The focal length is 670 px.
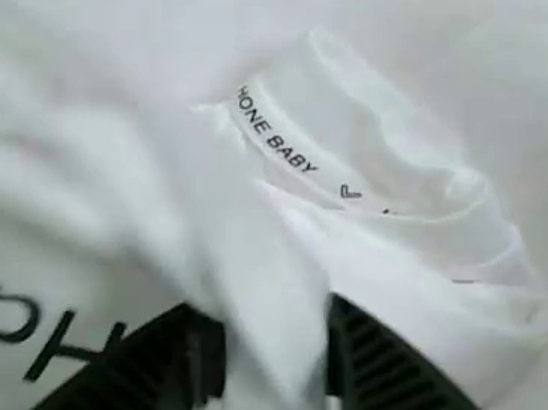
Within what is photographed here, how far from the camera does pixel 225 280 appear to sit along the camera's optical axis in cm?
12.3

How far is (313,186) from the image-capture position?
168 millimetres

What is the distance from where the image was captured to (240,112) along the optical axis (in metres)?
0.171

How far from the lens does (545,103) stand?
0.186 meters

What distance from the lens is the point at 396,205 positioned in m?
0.168

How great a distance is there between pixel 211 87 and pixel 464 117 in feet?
0.230

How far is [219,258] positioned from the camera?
12.4cm

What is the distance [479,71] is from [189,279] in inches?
4.22

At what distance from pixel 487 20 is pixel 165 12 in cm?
8.8

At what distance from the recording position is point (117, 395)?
0.097 metres

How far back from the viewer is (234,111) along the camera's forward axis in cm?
17.2

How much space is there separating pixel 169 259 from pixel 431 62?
101 millimetres

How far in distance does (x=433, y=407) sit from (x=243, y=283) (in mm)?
42

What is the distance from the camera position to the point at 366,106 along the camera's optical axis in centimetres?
16.7

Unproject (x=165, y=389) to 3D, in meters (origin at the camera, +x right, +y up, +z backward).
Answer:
(-0.016, -0.027, -0.099)

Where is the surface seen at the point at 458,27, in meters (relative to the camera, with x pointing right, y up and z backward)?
(0.050, 0.048, -0.186)

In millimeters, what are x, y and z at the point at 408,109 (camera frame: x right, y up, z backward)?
(35, 25, -177)

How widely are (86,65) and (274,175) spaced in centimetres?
6.3
